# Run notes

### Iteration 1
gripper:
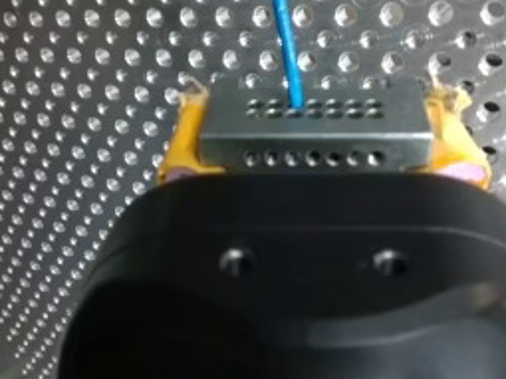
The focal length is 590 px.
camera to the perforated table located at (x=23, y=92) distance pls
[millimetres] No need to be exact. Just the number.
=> 371

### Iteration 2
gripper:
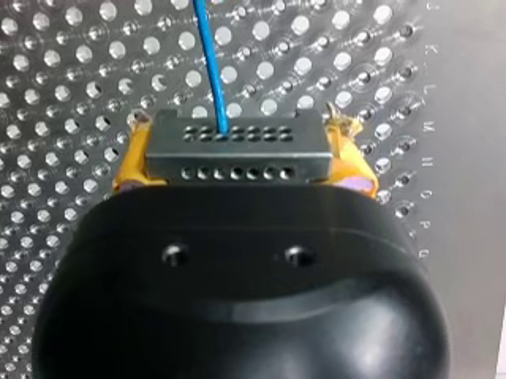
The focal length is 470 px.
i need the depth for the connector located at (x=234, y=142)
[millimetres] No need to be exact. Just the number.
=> 125
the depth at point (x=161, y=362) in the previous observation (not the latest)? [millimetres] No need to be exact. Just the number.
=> 73
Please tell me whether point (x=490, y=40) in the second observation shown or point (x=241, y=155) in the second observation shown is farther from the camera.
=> point (x=490, y=40) in the second observation shown
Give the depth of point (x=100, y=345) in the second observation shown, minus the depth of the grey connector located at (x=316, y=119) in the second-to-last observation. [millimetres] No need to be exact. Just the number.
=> -52
